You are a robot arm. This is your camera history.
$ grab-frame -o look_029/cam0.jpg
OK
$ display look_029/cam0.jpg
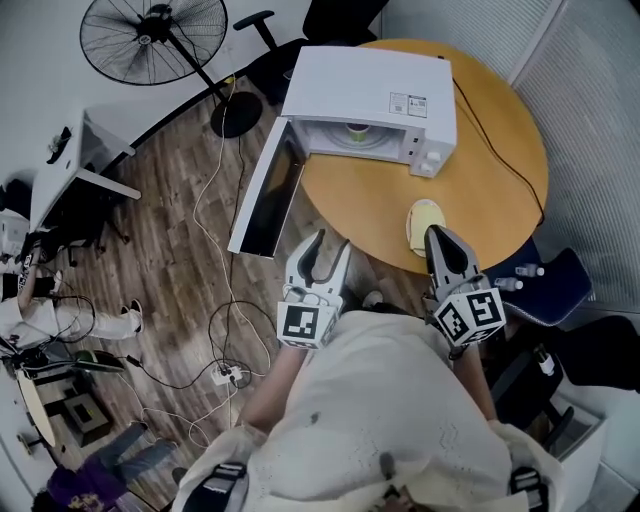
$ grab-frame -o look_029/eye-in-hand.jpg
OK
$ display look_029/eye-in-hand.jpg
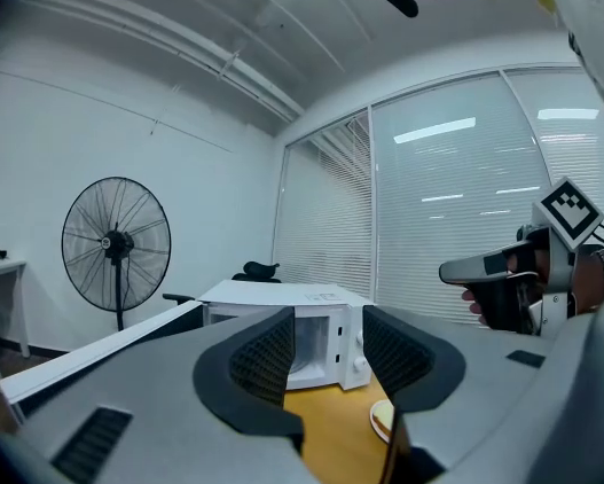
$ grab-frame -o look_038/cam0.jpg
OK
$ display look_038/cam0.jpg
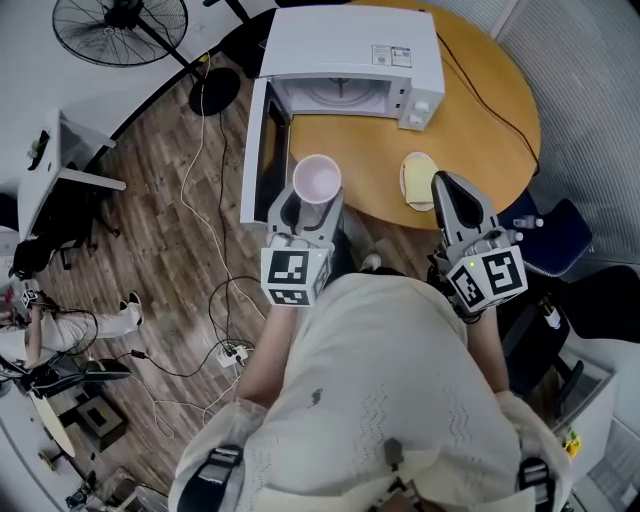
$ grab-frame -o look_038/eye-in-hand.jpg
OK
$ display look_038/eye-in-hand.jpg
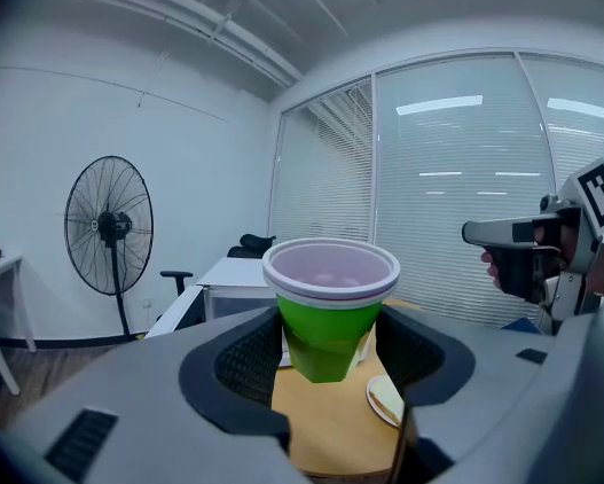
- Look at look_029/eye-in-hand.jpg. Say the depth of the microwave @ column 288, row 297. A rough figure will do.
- 0.49 m.
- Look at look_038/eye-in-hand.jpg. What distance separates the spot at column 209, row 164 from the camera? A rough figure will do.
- 1.63 m.
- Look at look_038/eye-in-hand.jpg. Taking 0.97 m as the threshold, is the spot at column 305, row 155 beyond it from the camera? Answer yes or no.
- Yes.
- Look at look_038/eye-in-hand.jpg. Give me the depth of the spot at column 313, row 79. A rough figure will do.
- 1.48 m.
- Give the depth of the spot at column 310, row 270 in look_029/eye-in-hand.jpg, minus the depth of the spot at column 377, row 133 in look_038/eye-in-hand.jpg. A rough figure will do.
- 0.52 m.
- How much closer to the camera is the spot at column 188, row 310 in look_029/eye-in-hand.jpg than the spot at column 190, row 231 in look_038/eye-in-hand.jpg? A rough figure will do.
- 1.29 m.
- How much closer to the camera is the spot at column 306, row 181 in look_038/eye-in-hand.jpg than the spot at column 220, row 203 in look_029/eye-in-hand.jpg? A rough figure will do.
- 0.25 m.
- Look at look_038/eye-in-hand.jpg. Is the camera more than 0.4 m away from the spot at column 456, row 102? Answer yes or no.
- Yes.
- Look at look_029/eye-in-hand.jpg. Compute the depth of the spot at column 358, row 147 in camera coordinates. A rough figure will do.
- 1.33 m.
